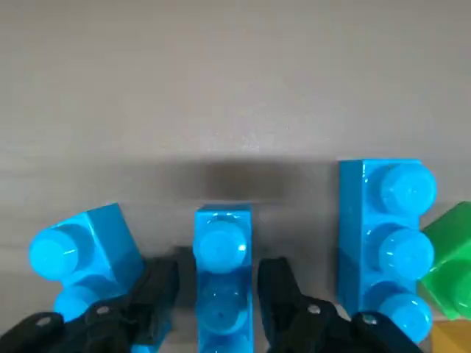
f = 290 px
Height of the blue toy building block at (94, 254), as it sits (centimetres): 6
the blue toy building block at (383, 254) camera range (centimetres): 14
